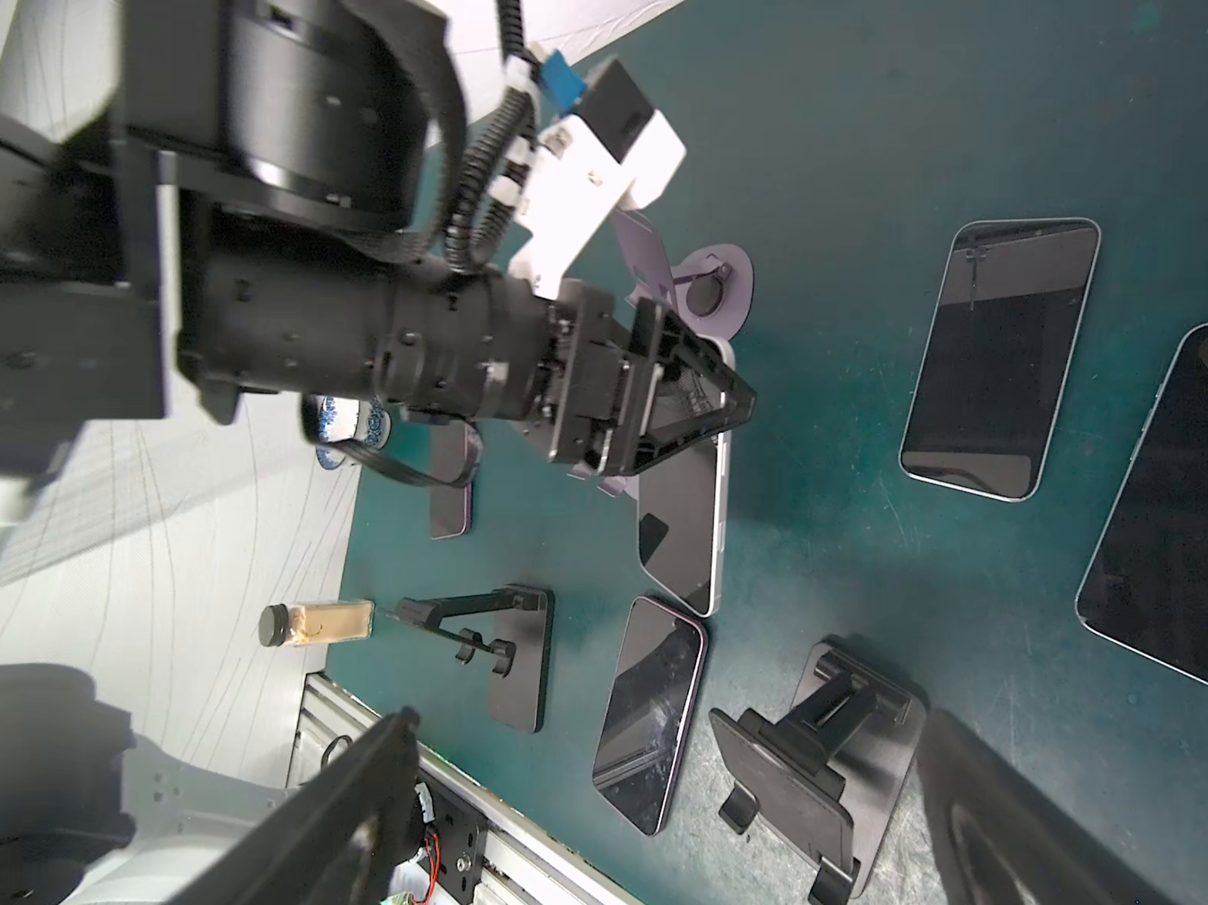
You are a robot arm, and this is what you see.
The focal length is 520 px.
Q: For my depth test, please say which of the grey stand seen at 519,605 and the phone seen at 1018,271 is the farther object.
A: The grey stand.
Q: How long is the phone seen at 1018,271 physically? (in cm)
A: 15.1 centimetres.
